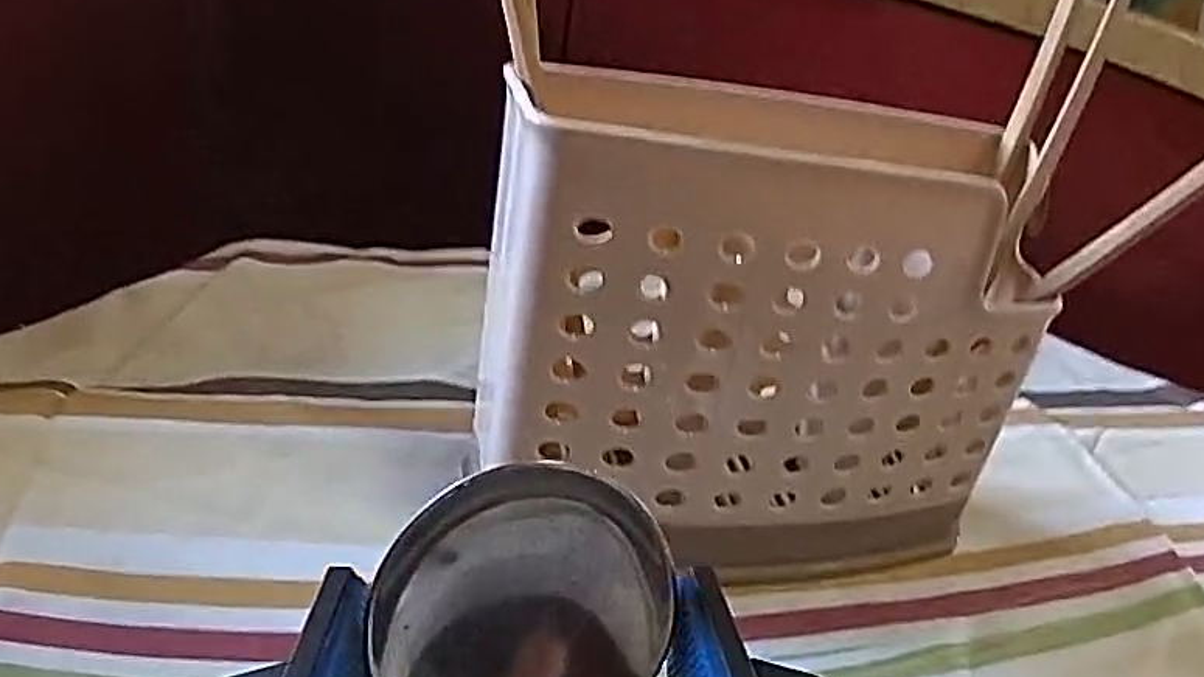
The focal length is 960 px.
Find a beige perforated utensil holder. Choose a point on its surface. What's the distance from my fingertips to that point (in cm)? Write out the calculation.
Where the fingertips would meet: pixel (521, 608), depth ≈ 13.1 cm
Beige perforated utensil holder: pixel (741, 314), depth ≈ 25.1 cm
Ahead = object depth - fingertip depth = 25.1 - 13.1 = 12.0 cm
Right of the fingertips ≈ 5.8 cm
Down from the fingertips ≈ -4.7 cm
Total distance = √(ahead² + right² + down²) = √(12.0² + 5.8² + (-4.7)²) = 14.1 cm
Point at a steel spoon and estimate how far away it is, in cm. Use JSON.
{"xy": [518, 615], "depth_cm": 10.6}
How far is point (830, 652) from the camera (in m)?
0.277
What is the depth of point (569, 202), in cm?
23.2
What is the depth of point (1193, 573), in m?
0.325
